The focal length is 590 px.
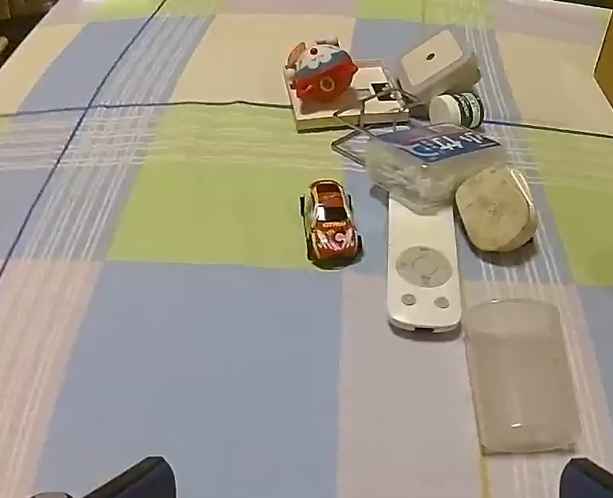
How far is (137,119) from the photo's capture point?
454mm

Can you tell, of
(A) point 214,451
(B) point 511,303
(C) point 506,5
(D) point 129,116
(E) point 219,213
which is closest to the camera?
(A) point 214,451

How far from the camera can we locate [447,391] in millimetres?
286

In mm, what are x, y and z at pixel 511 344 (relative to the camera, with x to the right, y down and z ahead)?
(111, 50, 301)

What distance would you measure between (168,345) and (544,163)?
303 millimetres

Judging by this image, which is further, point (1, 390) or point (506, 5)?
point (506, 5)

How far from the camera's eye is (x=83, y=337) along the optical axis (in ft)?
1.017

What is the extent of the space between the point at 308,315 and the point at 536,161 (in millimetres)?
227

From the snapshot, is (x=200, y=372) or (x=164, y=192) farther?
(x=164, y=192)

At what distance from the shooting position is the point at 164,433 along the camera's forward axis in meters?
0.271

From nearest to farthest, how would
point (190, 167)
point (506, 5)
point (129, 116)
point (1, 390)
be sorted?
1. point (1, 390)
2. point (190, 167)
3. point (129, 116)
4. point (506, 5)

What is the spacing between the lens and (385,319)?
31.8 centimetres

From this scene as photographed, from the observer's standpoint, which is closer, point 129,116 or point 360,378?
point 360,378

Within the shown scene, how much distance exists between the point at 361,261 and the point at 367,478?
13.6 cm

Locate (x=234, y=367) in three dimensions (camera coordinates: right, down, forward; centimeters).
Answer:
(-3.8, 6.0, 29.8)

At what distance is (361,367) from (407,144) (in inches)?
5.68

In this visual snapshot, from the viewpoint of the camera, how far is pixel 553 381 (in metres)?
0.284

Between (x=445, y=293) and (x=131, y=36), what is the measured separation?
0.428m

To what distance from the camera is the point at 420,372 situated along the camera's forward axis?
0.965 feet

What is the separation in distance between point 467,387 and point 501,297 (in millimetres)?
68

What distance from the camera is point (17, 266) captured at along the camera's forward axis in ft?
1.145

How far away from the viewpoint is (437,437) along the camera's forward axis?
0.268 metres

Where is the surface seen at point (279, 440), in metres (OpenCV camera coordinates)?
(-0.014, 0.090, 0.269)
